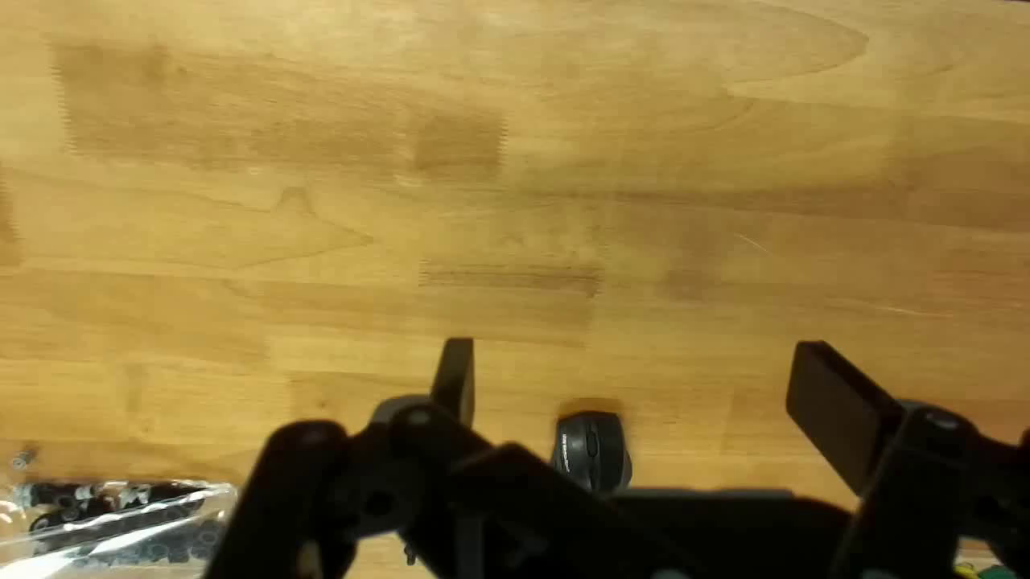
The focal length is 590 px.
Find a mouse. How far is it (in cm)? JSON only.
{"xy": [591, 449], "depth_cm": 47.8}
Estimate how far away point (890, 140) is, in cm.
40.6
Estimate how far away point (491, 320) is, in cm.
45.2
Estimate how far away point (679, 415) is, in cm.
50.1
